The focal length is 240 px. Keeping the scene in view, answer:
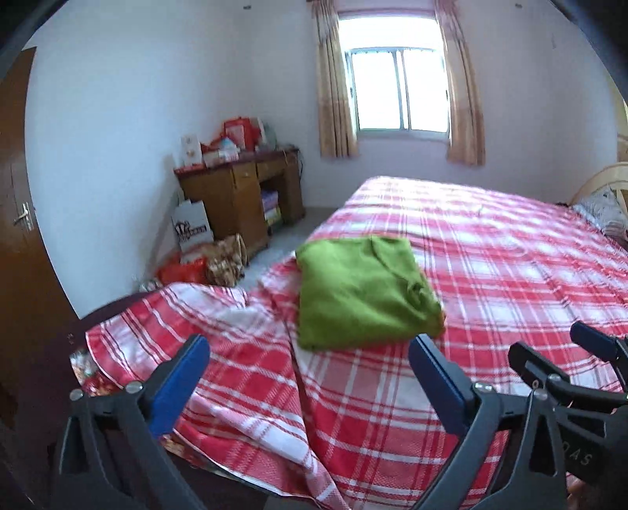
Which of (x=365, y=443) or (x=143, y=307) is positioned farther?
(x=143, y=307)

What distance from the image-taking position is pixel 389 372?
0.259 m

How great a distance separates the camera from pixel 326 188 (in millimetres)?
2345

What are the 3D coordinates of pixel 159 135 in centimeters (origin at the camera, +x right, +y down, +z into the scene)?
(-107.5, -96.2, 133.1)

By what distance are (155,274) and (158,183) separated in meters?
0.659

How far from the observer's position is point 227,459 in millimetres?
160

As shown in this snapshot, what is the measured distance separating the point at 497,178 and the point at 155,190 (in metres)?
2.869

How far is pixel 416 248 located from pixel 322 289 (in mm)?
301

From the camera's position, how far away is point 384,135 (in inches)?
74.79

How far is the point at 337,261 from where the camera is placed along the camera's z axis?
0.403 metres

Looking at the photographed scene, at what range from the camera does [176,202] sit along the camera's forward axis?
5.270 feet

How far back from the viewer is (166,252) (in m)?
1.590

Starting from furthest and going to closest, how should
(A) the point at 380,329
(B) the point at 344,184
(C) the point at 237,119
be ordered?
(B) the point at 344,184, (C) the point at 237,119, (A) the point at 380,329

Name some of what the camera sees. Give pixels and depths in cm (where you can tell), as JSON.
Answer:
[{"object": "curtained window", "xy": [398, 90]}, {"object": "wooden counter", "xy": [240, 188], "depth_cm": 152.3}, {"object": "bed", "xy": [491, 250], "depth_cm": 48.0}, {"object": "white paper bag", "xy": [192, 227], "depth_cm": 163.3}, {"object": "green garment", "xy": [363, 292], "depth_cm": 33.3}]

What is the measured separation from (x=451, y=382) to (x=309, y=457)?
0.578ft

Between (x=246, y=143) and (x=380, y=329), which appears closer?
(x=380, y=329)

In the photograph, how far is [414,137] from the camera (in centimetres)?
180.8

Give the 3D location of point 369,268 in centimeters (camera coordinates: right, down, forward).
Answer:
(10.3, 0.2, 38.4)
